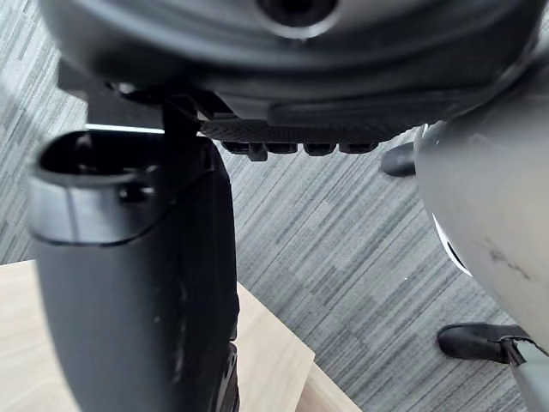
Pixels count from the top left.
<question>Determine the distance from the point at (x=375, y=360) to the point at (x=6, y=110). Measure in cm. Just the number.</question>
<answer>140</answer>
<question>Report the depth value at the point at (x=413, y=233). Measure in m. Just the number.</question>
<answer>0.54</answer>
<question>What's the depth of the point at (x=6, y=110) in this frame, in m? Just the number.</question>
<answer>0.89</answer>
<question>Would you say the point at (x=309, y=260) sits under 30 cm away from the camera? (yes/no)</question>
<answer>no</answer>
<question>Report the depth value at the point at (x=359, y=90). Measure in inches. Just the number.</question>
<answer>2</answer>
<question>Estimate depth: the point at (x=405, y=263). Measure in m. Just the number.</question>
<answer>0.55</answer>
